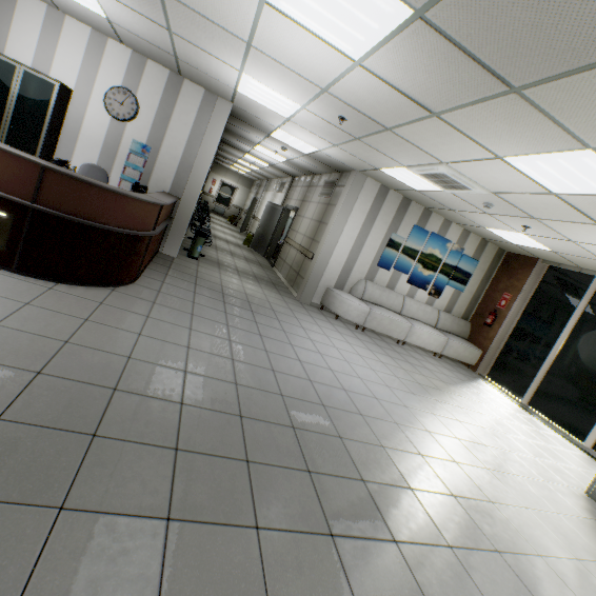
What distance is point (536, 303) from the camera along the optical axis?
8.28m

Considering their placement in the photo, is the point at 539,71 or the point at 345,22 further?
the point at 345,22

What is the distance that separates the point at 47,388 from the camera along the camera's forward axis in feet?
7.47

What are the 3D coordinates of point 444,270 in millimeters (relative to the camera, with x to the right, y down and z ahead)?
(3894, -753, 8909)

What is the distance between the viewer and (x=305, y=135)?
643 cm

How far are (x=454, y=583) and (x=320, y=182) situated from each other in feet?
29.9

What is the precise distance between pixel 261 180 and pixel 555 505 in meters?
20.1

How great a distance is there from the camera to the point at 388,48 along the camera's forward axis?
276 cm

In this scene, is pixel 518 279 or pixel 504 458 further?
pixel 518 279

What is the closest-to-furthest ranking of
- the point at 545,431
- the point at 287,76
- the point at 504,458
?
the point at 287,76
the point at 504,458
the point at 545,431

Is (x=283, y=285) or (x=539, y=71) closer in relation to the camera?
(x=539, y=71)

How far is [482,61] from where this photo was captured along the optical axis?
243 cm

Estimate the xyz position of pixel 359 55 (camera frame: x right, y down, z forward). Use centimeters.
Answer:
(57, -224, 302)

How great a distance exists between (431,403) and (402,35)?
4684 mm

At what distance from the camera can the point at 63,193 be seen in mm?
3442

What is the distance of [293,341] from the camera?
5229 mm

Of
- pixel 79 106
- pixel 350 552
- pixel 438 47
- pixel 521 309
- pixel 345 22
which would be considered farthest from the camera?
pixel 521 309

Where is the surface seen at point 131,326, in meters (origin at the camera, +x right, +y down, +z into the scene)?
(-1.74, 0.30, 3.53)

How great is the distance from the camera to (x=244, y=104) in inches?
243

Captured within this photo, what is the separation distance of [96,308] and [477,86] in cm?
418

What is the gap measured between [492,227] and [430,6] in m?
6.19

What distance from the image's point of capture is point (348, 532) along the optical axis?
222 cm

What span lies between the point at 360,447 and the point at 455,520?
90 centimetres
